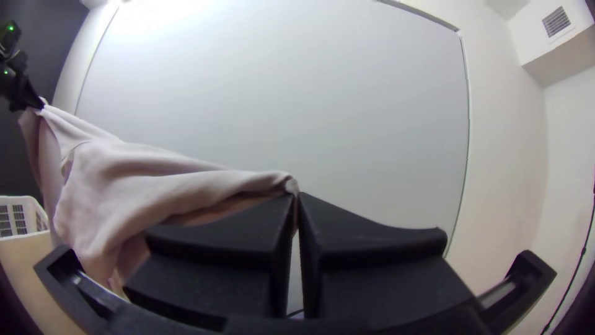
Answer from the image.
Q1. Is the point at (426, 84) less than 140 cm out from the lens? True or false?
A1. true

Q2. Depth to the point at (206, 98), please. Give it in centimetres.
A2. Roughly 63.5 cm from the viewpoint.

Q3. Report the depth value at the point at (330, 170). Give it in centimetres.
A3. Around 62.4 cm.

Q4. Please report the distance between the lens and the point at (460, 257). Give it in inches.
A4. Somewhere near 23.2 in.

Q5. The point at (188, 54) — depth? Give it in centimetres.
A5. Close to 64.9 cm.

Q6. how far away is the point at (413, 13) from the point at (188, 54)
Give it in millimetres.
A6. Around 922 mm.

